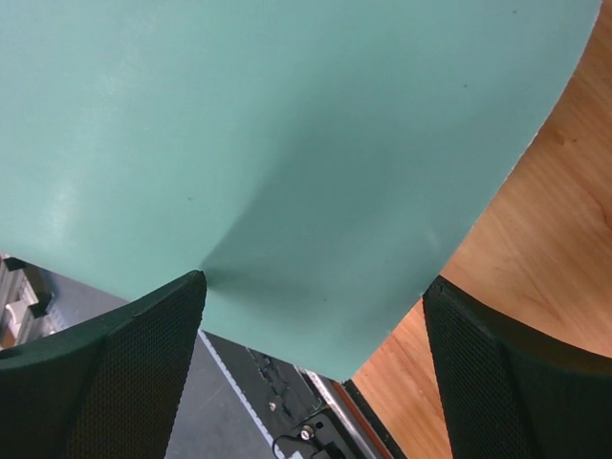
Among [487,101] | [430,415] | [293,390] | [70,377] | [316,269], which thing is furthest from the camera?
[293,390]

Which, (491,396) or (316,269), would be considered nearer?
(491,396)

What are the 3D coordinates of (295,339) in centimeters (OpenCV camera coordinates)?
(-0.4, 4.1, 15.5)

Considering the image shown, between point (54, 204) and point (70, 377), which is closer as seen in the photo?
point (70, 377)

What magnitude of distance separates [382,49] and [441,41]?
14 mm

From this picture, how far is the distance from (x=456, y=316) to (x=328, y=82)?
0.228 ft

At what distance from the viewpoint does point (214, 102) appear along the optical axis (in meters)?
0.11

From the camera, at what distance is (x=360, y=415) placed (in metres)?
0.39

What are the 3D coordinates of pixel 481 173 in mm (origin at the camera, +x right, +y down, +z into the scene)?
(48, -15, 110)

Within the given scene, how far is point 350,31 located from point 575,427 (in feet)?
0.30

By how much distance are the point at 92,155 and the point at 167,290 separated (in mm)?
48

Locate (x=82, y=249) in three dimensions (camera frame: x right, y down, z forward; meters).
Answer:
(-0.079, 0.007, 0.150)

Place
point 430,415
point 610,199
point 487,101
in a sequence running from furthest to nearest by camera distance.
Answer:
point 430,415, point 610,199, point 487,101

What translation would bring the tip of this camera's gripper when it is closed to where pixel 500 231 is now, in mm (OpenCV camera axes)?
(131, -17, 124)

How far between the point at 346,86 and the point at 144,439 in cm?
10.3

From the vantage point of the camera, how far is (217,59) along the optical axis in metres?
0.11

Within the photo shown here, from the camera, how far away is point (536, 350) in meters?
0.08

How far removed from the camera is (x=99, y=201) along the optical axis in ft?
0.45

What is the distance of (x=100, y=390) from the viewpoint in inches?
3.35

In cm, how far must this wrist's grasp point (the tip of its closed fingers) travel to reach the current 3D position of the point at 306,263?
1.5

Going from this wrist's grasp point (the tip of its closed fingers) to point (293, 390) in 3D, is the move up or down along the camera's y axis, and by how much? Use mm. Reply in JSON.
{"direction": "down", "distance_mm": 149}

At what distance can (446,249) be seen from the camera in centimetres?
12.5

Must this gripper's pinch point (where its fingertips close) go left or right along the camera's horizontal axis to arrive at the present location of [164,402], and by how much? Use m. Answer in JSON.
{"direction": "left", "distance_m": 0.041}

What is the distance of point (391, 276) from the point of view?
0.437 ft

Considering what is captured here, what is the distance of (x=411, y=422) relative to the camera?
351 mm

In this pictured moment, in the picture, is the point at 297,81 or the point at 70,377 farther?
the point at 297,81

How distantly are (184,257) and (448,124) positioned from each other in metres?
0.10
